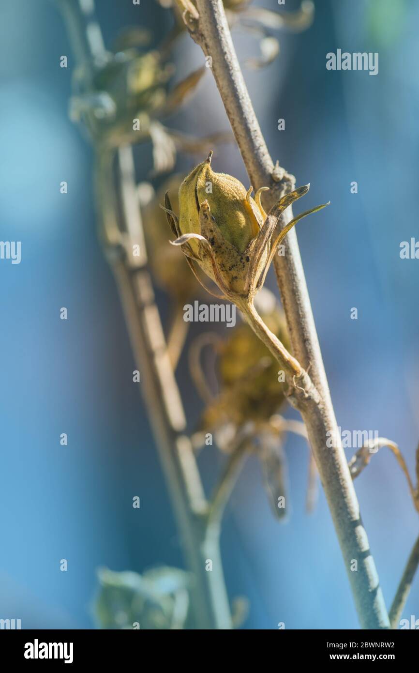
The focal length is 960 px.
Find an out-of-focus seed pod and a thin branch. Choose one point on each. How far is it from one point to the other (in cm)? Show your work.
Out-of-focus seed pod: pixel (249, 374), depth ≈ 22.5 cm
Thin branch: pixel (177, 334), depth ≈ 25.8 cm
Offset in the image plane ≈ 2.0 cm
Depth offset = 25.8 − 22.5 = 3.3 cm
Total distance = √(offset in the image plane² + depth offset²) = √(2.0² + 3.3²) = 3.9 cm
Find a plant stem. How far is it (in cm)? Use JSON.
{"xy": [163, 398], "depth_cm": 24.9}
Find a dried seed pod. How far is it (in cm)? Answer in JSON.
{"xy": [229, 230], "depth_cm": 16.3}
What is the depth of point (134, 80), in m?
0.241
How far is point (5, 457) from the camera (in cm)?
31.4
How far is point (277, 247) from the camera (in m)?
0.164
